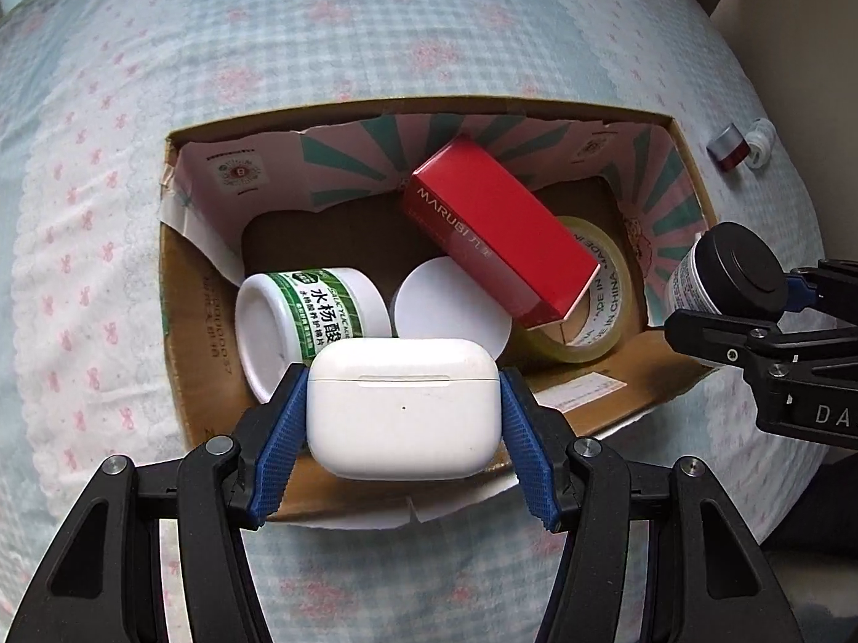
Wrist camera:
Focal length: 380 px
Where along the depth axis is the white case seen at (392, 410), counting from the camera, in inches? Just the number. 4.0
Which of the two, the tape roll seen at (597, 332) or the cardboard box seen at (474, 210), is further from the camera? tape roll
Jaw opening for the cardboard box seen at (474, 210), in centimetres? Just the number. 5.4
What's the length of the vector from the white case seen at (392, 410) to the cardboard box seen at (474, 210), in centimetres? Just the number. 11.0
